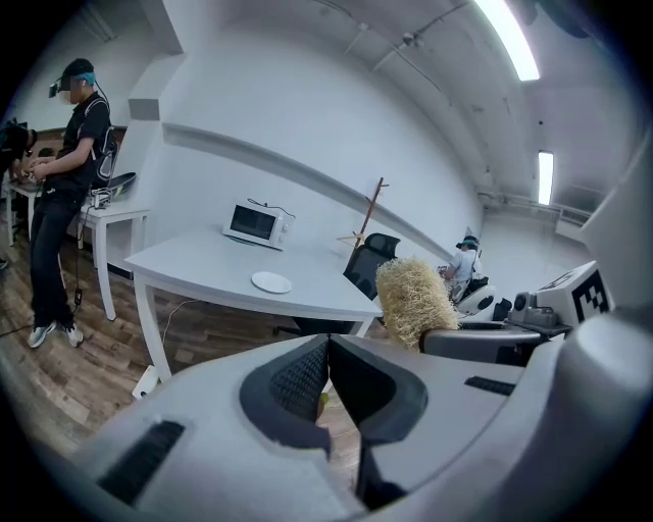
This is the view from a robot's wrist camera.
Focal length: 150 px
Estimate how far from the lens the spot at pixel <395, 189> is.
Looks like 164 cm.
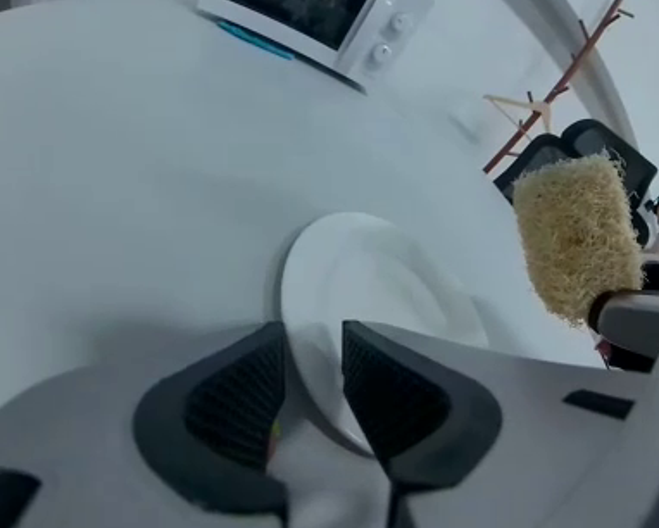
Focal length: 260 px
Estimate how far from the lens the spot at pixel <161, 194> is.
Looks like 12 cm.
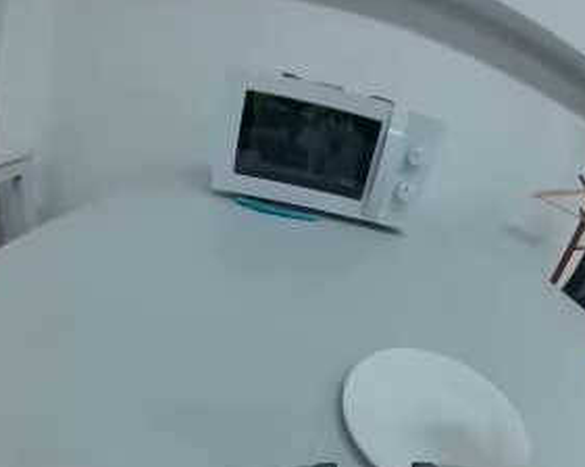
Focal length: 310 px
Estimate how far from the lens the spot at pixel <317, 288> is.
Looks like 36 cm.
